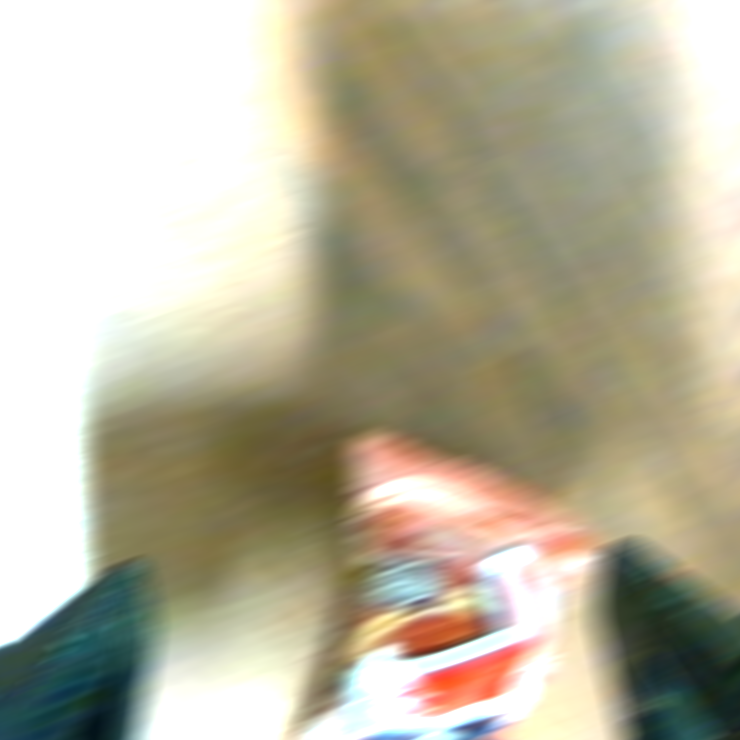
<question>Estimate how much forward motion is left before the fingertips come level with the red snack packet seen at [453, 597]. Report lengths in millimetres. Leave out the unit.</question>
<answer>8</answer>
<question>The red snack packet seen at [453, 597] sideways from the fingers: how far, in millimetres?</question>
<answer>15 right</answer>
